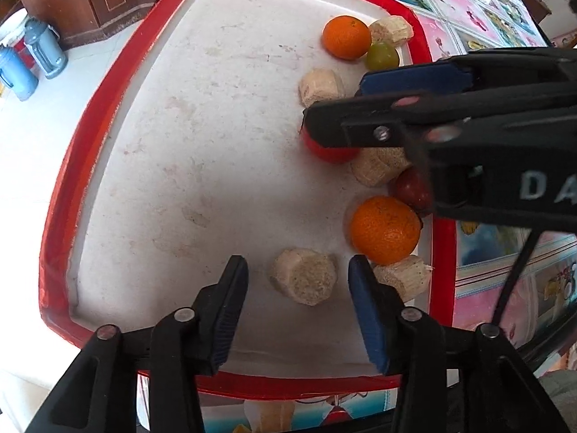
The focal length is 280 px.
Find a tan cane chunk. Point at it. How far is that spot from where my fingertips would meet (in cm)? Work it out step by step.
Where the fingertips would meet: pixel (296, 262), depth ≈ 13.1 cm
Tan cane chunk: pixel (304, 275), depth ≈ 11.0 cm
Forward = object depth - fingertip depth = 11.0 - 13.1 = -2.1 cm
Right of the fingertips ≈ 0.3 cm
Down from the fingertips ≈ 0.0 cm
Distance = √(forward² + right² + down²) = √((-2.1)² + 0.3² + 0.0²) = 2.1 cm
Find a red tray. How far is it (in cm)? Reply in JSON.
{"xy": [88, 130], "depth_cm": 10.7}
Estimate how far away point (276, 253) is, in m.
0.136
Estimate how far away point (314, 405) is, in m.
0.118
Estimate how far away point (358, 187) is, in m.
0.159
